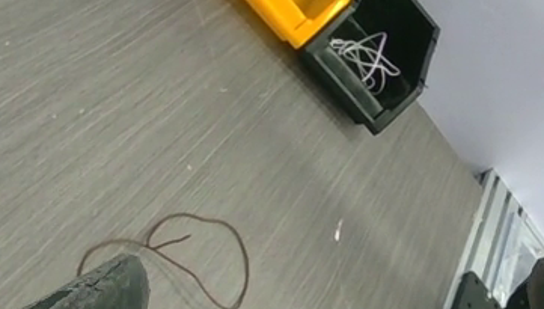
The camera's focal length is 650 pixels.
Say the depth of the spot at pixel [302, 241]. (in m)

0.58

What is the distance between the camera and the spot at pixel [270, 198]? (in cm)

58

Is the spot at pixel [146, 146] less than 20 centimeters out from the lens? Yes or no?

no

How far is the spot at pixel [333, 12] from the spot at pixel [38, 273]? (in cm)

38

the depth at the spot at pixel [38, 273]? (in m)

0.42

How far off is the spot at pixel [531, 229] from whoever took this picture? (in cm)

89

